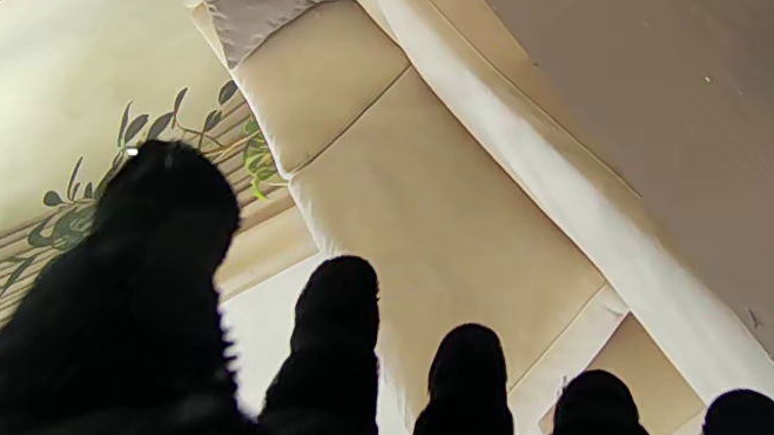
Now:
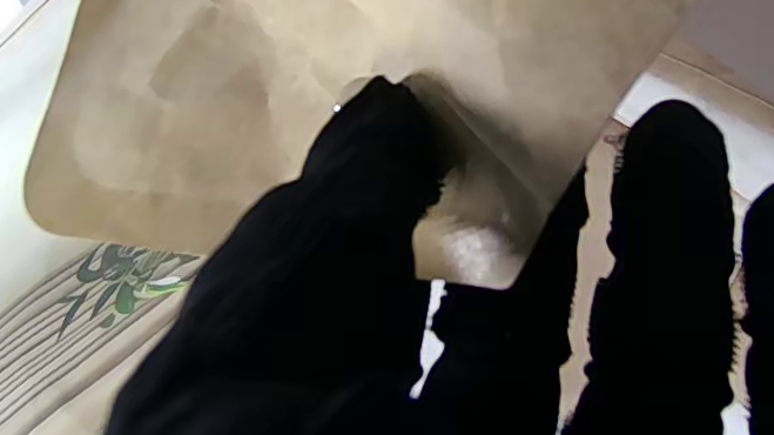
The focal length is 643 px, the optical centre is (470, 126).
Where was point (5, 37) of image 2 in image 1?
out of view
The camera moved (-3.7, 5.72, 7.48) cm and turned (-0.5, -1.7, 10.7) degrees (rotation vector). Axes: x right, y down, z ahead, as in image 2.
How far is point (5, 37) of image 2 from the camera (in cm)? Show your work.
Same point in image 1: out of view, so can't triangulate
Depth by eye: about 108.4 cm
